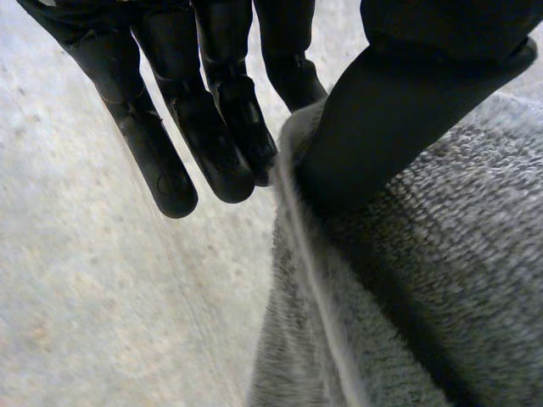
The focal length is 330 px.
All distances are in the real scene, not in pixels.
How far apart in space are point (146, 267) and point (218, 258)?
0.472 feet

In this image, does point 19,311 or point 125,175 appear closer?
point 19,311

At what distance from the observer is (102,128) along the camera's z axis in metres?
0.680

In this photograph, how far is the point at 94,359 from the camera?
57.2 cm

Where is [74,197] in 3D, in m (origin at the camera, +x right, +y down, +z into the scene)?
(-0.375, -0.017, 0.627)

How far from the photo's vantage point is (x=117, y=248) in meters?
0.634

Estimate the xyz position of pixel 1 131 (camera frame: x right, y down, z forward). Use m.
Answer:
(-0.499, -0.139, 0.608)

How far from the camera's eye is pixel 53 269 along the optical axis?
585 millimetres

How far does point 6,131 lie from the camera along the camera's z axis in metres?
0.611

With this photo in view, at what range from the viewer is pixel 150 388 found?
0.592 metres

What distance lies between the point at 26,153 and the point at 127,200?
0.646ft

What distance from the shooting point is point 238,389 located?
64.8cm

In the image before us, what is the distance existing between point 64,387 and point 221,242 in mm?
364

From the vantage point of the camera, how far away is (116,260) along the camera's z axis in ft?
2.059

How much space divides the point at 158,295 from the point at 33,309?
0.202 meters

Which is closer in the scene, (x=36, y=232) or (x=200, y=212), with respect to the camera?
(x=36, y=232)

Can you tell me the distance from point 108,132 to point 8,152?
172 millimetres

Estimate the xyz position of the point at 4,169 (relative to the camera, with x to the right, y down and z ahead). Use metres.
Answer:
(-0.483, -0.067, 0.596)

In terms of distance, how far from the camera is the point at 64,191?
623 mm

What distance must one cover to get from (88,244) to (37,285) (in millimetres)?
102
